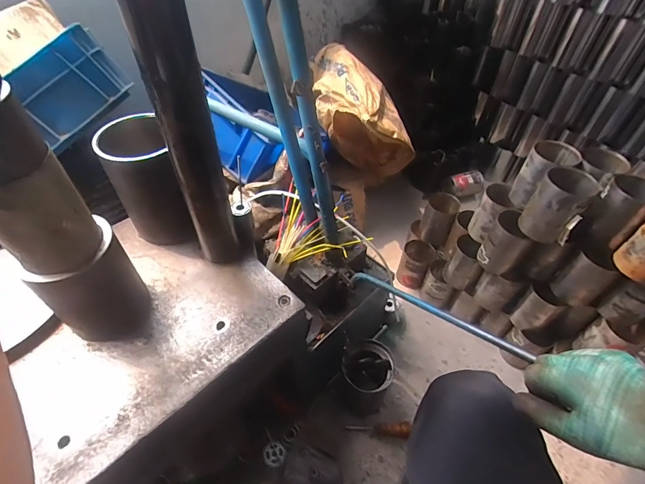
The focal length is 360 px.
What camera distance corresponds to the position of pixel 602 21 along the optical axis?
1062 mm

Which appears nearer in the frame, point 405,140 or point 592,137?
point 405,140

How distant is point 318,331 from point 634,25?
123.6 centimetres

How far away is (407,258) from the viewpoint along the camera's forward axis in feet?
3.501

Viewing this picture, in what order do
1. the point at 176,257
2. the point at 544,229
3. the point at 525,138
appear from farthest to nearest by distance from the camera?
the point at 525,138
the point at 544,229
the point at 176,257

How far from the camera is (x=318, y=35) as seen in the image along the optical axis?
1287mm

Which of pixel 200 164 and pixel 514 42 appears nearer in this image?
pixel 200 164

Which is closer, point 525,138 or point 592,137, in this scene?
point 592,137

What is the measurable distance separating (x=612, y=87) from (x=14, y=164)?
1452 millimetres

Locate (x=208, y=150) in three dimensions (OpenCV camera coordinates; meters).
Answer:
(-0.153, -0.124, 0.483)

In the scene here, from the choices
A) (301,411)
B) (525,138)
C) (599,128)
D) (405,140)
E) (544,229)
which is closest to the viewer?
(544,229)

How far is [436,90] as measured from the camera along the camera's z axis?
1.310 metres

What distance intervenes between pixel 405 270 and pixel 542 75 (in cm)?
82.6

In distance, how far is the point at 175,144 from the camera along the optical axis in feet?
1.496

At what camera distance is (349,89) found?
100.4 centimetres

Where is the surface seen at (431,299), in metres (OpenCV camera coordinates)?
(0.324, 0.171, 1.065)

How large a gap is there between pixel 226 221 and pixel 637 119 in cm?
123.4

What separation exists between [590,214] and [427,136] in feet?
2.463

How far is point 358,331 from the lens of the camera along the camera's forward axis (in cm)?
94.3

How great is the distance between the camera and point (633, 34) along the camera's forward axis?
1035 millimetres

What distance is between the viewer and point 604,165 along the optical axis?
0.770m

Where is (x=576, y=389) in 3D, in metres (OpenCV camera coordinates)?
(0.234, 0.136, 0.330)

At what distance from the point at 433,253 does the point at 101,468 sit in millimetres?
933
